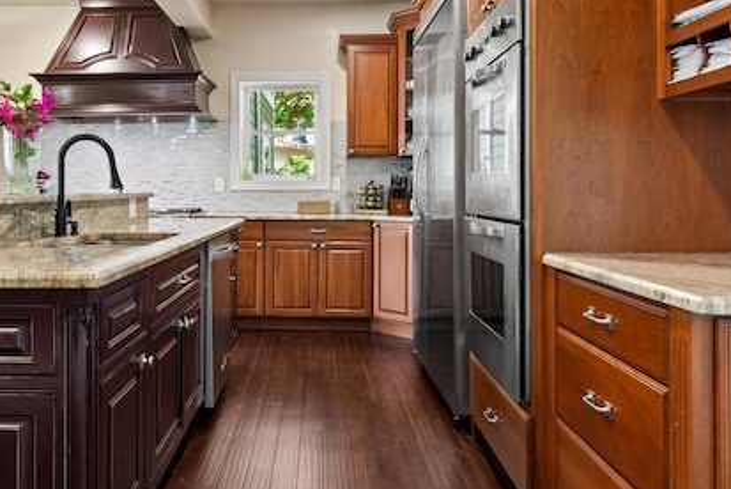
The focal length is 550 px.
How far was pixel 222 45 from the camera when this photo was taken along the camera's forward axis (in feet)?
15.2

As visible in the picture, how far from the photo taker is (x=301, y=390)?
9.86ft

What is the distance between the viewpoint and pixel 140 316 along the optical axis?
1.61 metres

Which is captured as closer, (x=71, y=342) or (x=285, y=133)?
(x=71, y=342)

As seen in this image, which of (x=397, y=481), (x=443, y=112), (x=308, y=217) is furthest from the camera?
(x=308, y=217)

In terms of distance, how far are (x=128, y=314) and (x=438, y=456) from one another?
143 centimetres

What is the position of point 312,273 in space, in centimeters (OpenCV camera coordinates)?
(-42, 21, 420)

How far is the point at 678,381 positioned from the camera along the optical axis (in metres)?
1.17

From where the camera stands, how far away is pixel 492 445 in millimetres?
2195

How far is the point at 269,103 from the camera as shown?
4.78 metres

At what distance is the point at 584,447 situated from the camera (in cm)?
155

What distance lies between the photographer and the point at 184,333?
215 cm

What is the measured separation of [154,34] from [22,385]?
3.66 meters

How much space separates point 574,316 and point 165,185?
12.9 ft

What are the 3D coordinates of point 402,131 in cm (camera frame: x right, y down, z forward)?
(28, -90, 441)

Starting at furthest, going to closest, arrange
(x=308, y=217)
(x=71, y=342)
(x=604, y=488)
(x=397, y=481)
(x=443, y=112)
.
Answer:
(x=308, y=217), (x=443, y=112), (x=397, y=481), (x=604, y=488), (x=71, y=342)

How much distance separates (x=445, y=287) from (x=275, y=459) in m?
1.09

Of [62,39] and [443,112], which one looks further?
[62,39]

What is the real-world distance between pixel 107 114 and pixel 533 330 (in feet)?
12.1

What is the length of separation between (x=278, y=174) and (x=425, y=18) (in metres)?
2.26

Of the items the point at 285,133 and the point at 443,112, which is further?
the point at 285,133

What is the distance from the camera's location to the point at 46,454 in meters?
1.23

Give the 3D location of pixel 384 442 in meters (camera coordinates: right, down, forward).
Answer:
(0.07, 0.83, 2.45)
